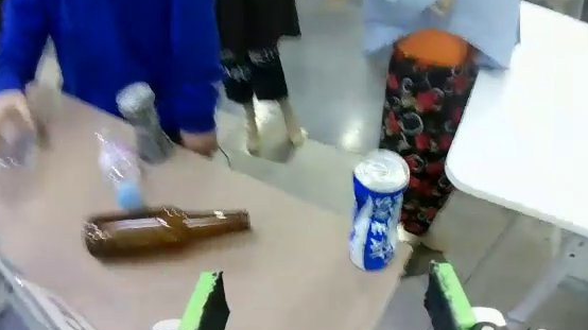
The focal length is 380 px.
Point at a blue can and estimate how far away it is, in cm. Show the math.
Position in the image: (379, 210)
Endpoints: (352, 208), (400, 211)
Apparent size = √((400 - 352)² + (211 - 208)²) = 48 px
True size ≈ 4.6 cm
Depth = focal length × true size / apparent size = 380 × 4.6 / 48 = 36.4 cm
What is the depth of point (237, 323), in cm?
35.6
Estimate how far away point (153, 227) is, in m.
0.392
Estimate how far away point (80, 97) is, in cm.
74.0
